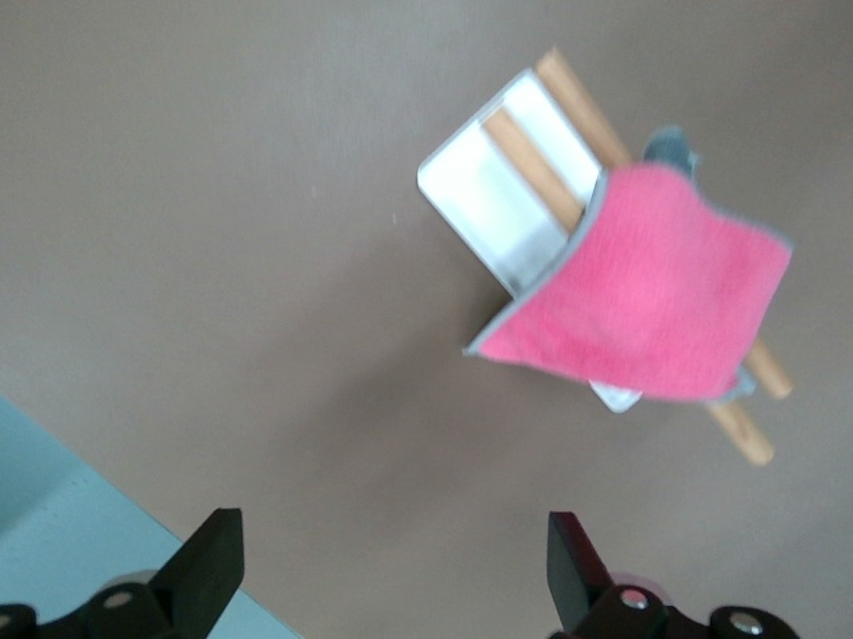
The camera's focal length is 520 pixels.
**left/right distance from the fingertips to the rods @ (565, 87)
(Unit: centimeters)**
Right 7.5 cm.

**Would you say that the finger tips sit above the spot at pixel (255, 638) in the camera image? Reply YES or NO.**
YES.

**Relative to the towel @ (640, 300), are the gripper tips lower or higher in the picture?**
Lower.

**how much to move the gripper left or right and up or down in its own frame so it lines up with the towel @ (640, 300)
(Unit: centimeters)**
Right 10.7 cm and up 6.7 cm.

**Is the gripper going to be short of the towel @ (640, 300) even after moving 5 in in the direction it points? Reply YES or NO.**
NO.

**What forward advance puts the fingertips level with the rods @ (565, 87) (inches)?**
3.9 in.

